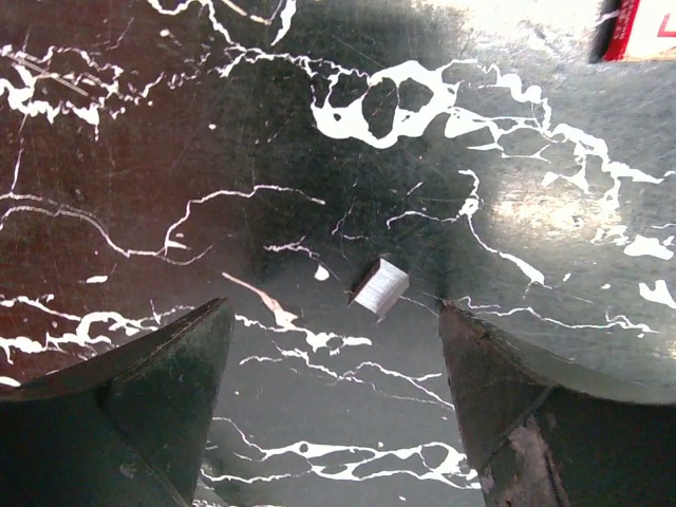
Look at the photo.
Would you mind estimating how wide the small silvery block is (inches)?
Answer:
0.7
